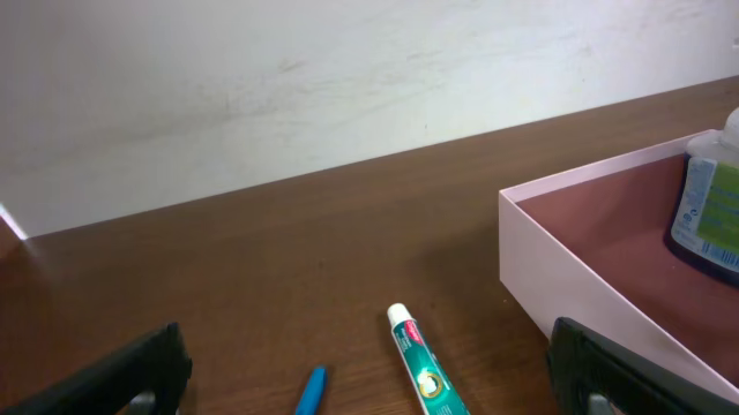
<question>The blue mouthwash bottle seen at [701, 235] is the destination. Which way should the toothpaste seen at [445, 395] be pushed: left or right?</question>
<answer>right</answer>
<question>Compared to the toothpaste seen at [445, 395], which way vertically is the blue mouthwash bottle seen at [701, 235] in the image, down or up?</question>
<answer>up</answer>
